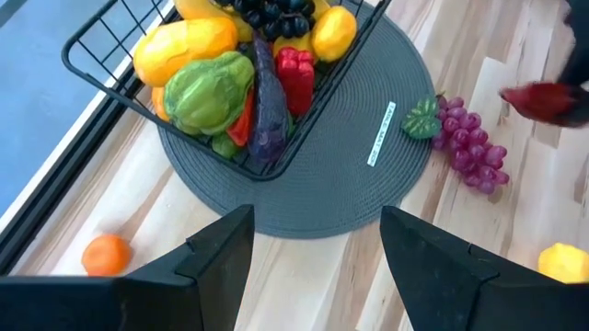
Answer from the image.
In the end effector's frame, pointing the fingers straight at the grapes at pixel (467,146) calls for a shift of 19 cm right and 4 cm down.
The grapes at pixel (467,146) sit 32 cm from the gripper's fingertips.
